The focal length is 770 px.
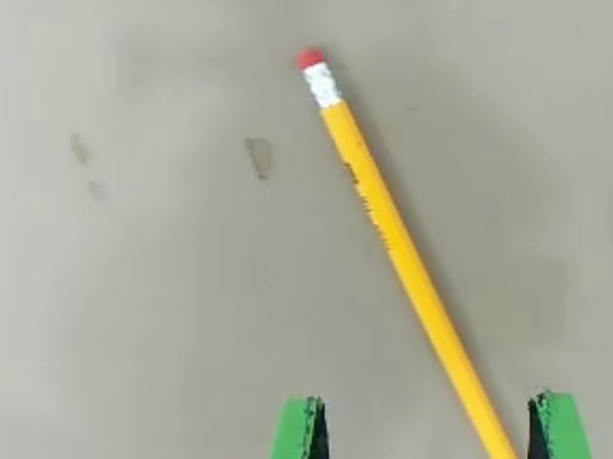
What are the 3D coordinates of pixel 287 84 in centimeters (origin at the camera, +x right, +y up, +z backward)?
(-0.6, 4.2, -22.2)

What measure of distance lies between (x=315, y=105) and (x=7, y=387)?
150 millimetres

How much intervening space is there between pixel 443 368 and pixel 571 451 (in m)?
0.113

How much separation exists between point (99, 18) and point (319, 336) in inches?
4.71

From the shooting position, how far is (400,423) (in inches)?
9.58

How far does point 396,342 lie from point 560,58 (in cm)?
9.9

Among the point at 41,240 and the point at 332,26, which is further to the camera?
the point at 41,240

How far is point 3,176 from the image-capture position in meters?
0.243

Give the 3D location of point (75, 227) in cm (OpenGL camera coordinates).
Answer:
(-7.5, 0.1, -24.4)

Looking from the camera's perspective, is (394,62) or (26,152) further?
(26,152)

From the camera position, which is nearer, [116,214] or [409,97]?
[409,97]

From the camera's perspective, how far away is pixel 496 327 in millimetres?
231

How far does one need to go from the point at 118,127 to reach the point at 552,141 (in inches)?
5.13

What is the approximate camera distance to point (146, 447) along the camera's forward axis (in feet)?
0.852

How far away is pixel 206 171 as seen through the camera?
233mm

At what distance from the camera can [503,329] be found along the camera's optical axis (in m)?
0.231

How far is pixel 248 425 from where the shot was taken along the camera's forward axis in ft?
0.826

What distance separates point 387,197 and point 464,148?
2.6cm

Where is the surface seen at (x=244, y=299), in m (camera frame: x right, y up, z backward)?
(-0.020, -0.022, -0.241)

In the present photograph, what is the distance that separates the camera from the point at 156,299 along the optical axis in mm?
245

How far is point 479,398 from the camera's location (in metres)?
0.233
